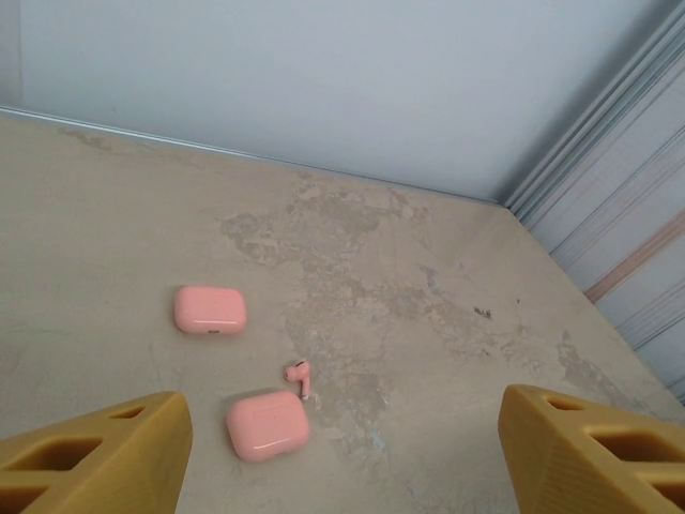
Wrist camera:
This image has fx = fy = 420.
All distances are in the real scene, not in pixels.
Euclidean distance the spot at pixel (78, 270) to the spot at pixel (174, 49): 34.1 cm
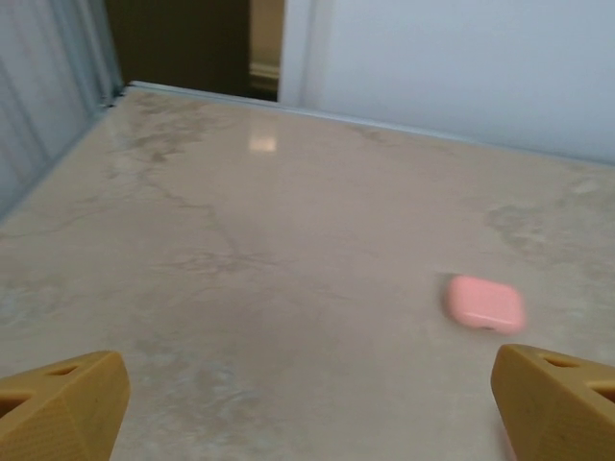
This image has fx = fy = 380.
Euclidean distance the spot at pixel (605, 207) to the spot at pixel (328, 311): 37.1 cm
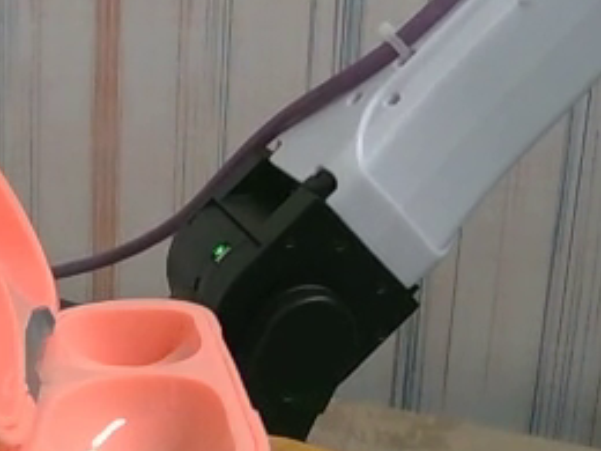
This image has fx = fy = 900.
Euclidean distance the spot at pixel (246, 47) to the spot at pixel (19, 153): 26.1 cm
